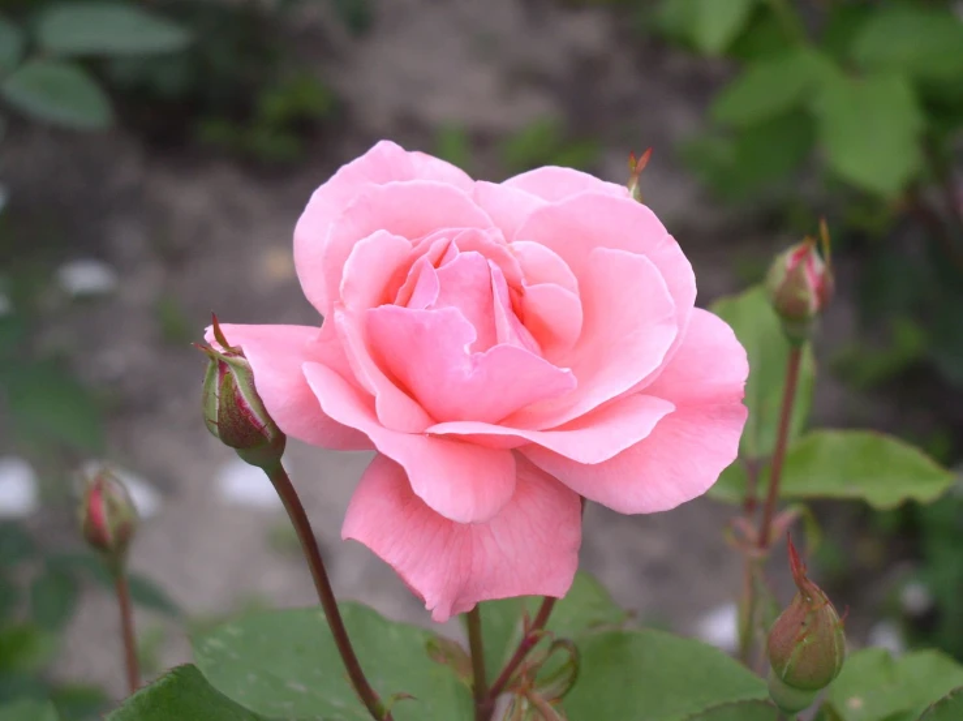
[request] I'd like to know which is nearer the camera: the pink rose at pixel <497, 369> or the flower stem at pixel <768, 509>.
[1] the pink rose
[2] the flower stem
[reply] 1
[request] what's the real distance the green leaf at pixel <656, 677> to the flower stem at pixel <768, 509>
[1] 116 mm
[2] 225 mm
[3] 59 mm
[4] 440 mm
[reply] 3
[request] Check: the green leaf at pixel <656, 677> nearer than 100 mm to camera?
[1] Yes
[2] No
[reply] 2
